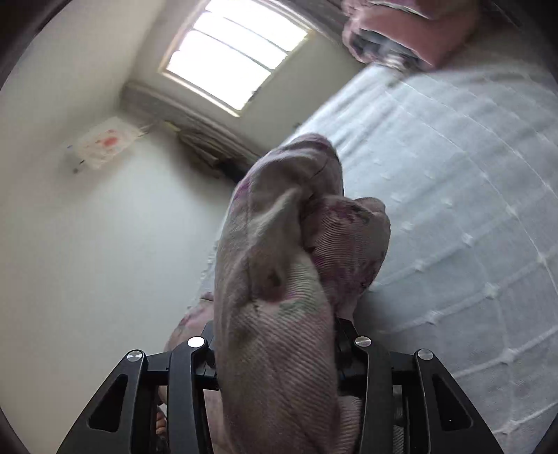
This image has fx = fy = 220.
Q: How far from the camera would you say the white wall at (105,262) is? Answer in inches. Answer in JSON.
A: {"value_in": 49.9}
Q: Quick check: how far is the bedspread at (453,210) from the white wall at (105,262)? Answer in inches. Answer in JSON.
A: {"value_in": 75.6}
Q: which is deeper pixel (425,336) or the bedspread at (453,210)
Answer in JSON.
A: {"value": "bedspread at (453,210)"}
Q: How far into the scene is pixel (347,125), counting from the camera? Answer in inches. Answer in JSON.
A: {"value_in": 25.0}
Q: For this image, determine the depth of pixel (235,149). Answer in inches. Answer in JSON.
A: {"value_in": 89.2}
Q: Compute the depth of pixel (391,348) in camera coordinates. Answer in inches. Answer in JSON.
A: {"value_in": 7.6}
